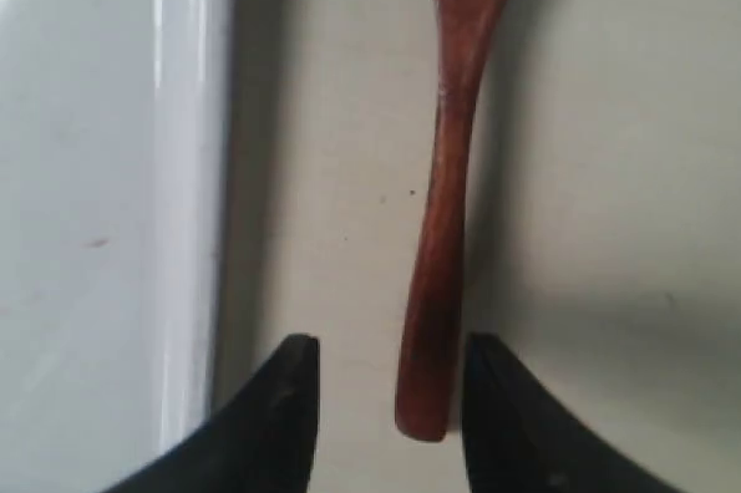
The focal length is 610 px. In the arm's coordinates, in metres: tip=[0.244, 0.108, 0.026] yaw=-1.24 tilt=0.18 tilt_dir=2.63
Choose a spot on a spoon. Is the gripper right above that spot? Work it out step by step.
Spoon: at (447, 217)
Going straight down, the gripper lands at: (410, 285)
Error right in the picture ≈ 0.007 m
Error up in the picture ≈ 0.019 m
Picture right, in the arm's axes = (cos(yaw), sin(yaw)) = (cos(-1.24), sin(-1.24)) = (0.325, -0.946)
Picture up, in the arm's axes = (-sin(yaw), cos(yaw)) = (0.946, 0.325)
Move = error right · picture right + error up · picture up = 0.007 · (0.325, -0.946) + 0.019 · (0.946, 0.325) = (0.020, 0.000) m
Goal = tip + move = (0.244, 0.108) + (0.020, 0.000) = (0.264, 0.108) m
Distance to move = √(0.020² + 0.000²) = 0.02000 m
Lined up (within 0.02 m)? 0.02000 ≥ 0.02, so no
